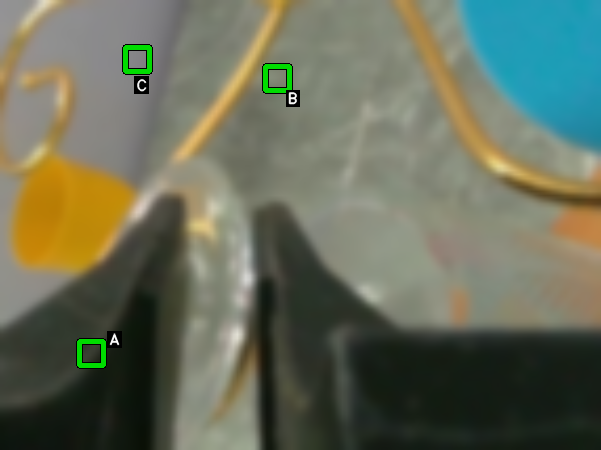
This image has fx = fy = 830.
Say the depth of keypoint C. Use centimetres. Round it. around 82 cm
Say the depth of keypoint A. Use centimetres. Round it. around 8 cm
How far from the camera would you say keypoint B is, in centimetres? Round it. around 69 cm
